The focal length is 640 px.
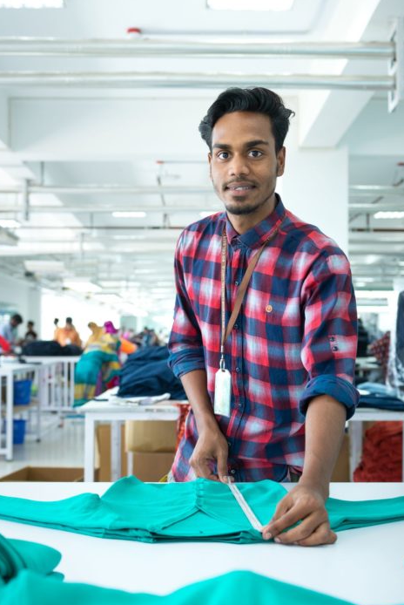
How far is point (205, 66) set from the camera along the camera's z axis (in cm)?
625

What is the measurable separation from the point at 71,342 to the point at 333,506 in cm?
1183

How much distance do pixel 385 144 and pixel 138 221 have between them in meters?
7.19

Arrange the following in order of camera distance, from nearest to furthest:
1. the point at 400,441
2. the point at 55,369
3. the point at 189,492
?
the point at 189,492 < the point at 400,441 < the point at 55,369

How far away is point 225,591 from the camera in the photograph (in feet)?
1.91

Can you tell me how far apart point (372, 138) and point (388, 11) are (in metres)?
3.09

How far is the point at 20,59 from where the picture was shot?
6.26 metres

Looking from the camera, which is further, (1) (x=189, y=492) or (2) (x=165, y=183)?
(2) (x=165, y=183)

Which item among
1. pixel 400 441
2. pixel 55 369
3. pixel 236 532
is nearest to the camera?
pixel 236 532

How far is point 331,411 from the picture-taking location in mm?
1280

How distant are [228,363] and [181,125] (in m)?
6.00

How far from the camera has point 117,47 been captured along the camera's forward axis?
14.2 ft

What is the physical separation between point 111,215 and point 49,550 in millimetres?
12801

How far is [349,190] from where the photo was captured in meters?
9.14

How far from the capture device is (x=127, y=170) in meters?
9.92

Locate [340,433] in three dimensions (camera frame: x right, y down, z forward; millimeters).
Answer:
(275, 261, 1257)

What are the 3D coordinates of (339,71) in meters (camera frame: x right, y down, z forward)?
(1.11, -1.85, 5.23)

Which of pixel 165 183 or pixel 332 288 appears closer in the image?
pixel 332 288

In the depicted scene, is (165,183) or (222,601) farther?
(165,183)

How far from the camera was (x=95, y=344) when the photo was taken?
745 cm

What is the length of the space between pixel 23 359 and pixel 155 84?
15.6 ft

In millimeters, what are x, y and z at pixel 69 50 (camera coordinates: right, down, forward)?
(-871, -1644, 4265)

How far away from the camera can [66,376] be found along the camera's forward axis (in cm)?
979
